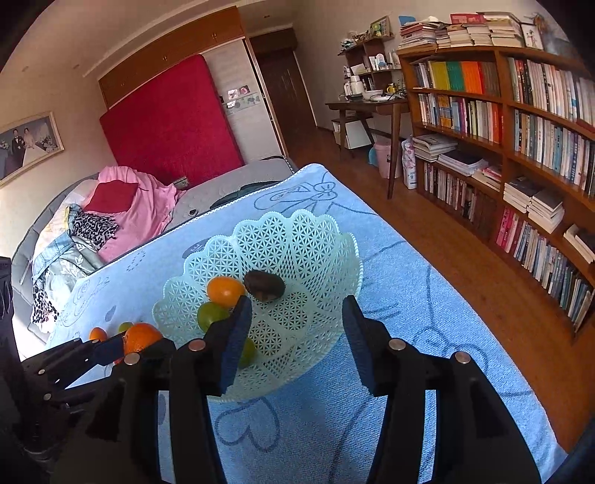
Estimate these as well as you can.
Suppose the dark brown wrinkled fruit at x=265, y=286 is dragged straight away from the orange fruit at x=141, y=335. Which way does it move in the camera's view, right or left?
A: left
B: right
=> B
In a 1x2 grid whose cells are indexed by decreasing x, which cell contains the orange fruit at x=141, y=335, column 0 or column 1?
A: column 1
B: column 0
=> A
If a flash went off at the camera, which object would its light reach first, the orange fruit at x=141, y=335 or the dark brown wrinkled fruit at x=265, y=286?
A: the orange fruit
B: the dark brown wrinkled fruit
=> A
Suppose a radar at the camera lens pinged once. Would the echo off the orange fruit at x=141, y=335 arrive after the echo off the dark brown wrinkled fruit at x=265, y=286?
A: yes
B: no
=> B
